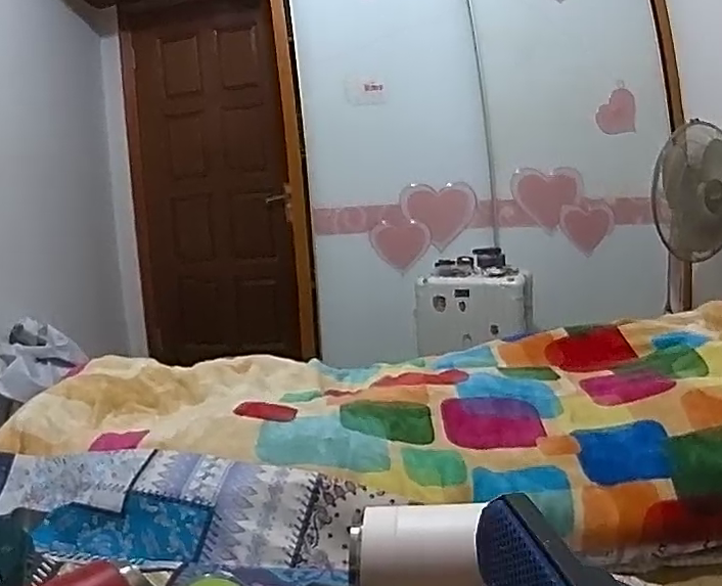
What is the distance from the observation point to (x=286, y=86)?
2301 mm

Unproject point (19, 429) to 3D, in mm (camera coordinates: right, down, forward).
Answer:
(-555, 225, 917)

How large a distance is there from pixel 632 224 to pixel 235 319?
1.899 m

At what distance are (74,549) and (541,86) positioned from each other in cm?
219.0

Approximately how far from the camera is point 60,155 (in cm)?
248.0

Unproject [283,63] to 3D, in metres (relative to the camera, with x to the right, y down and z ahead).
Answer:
(-0.263, -0.871, 2.292)

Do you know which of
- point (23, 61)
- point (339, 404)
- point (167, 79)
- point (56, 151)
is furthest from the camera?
point (167, 79)

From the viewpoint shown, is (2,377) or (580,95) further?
(580,95)

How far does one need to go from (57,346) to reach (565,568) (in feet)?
7.004

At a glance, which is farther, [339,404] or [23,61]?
[23,61]

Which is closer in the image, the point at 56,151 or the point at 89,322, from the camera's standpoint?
the point at 56,151

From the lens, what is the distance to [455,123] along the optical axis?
7.593 feet

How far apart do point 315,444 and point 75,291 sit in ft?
6.814

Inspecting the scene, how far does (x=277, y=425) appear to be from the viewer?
2.954 ft

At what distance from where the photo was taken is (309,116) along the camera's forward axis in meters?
2.350

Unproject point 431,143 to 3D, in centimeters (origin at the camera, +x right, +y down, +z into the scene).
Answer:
(27.6, -55.4, 233.1)

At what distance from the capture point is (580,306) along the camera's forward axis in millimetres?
2341

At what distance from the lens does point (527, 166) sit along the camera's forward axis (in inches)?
90.83

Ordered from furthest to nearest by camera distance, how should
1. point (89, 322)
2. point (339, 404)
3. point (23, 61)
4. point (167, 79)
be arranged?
point (167, 79) → point (89, 322) → point (23, 61) → point (339, 404)

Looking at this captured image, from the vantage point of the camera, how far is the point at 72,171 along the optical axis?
8.486 ft

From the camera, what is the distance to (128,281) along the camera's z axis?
3.083m

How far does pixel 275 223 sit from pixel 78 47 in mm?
1292

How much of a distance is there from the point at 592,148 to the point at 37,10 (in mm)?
2328
